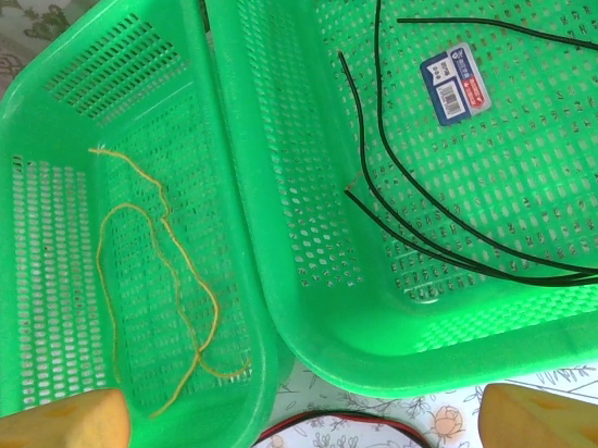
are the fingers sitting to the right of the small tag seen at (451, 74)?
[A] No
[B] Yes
A

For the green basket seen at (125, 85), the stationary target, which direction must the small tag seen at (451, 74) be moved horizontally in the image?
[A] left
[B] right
A

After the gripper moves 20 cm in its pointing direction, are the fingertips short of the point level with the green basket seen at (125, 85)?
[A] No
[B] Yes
B

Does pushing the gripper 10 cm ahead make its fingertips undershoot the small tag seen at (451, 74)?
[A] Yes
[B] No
A

